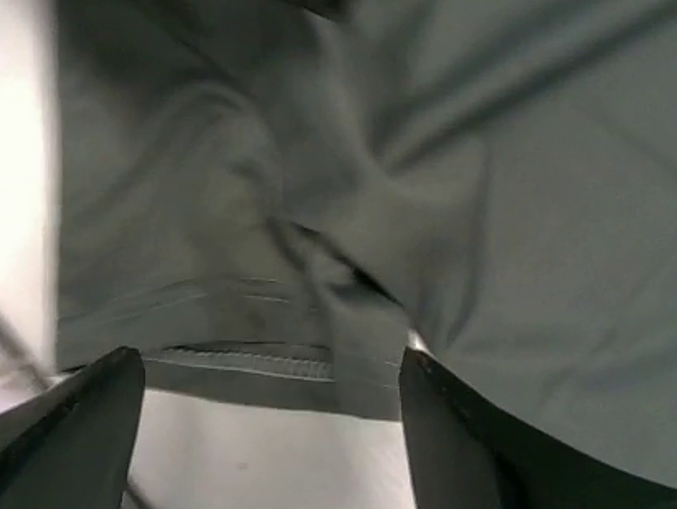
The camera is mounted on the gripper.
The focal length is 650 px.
From this vantage point, how far off is pixel (446, 442)? Round it.
Answer: 4 inches
From this vantage point, how far off is pixel (101, 48)?
A: 9 inches B: 5 inches
Answer: A
From this vantage point, how far off is pixel (253, 88)?
A: 14 inches B: 9 inches
Answer: B
From this vantage point, how far off is pixel (387, 250)?
A: 2 inches B: 5 inches C: 9 inches
Answer: C
From this vantage point, how far off is pixel (179, 461)?
A: 9 inches B: 6 inches
Answer: A
From this vantage point, how far off is pixel (149, 116)?
A: 9 inches B: 19 inches
Answer: A
Where along the depth axis is pixel (149, 243), counting from the camera?
A: 19 inches B: 4 inches C: 9 inches
Answer: C
